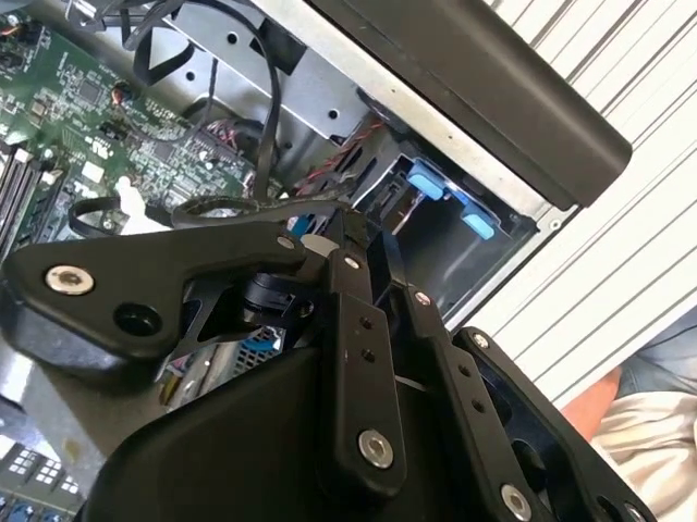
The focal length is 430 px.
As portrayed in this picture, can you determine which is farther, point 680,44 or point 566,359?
point 566,359

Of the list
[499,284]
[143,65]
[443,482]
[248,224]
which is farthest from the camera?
[143,65]

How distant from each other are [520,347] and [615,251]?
12.5 centimetres

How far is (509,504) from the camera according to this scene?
0.065 meters

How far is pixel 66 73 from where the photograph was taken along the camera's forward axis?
28.6 cm

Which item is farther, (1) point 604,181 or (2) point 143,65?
(2) point 143,65

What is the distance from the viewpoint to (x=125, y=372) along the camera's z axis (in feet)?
0.209

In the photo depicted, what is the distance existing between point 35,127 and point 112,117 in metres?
0.056

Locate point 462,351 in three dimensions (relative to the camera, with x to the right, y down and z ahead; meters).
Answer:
(0.027, 0.021, 0.101)

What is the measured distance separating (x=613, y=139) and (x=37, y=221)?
37.2 centimetres

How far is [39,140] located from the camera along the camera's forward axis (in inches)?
11.96

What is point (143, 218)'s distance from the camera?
0.717ft

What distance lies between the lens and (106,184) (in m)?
0.320

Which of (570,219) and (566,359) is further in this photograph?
(566,359)

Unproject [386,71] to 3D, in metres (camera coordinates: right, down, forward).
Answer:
(0.014, -0.068, 0.154)

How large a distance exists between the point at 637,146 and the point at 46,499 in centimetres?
53.7

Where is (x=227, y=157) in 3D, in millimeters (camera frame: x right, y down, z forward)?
(-88, -75, 312)

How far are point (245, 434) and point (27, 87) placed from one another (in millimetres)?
334

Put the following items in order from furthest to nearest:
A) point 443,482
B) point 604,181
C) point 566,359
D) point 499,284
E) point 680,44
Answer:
1. point 566,359
2. point 680,44
3. point 499,284
4. point 604,181
5. point 443,482

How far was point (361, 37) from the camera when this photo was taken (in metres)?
0.149

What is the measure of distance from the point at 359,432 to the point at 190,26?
212 millimetres

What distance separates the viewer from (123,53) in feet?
0.947

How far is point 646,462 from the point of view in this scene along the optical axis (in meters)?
0.590
